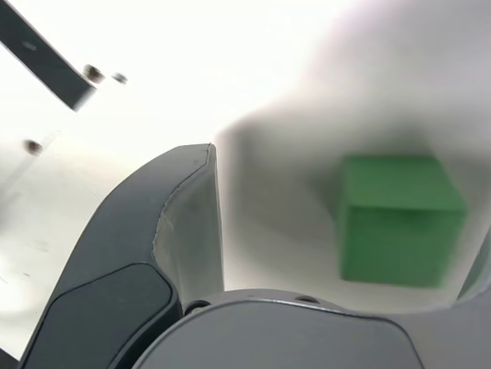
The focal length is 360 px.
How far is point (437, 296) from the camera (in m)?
0.19
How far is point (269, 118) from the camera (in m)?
0.16
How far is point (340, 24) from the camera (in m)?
0.14
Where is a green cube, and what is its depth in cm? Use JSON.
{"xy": [403, 210], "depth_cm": 12.9}
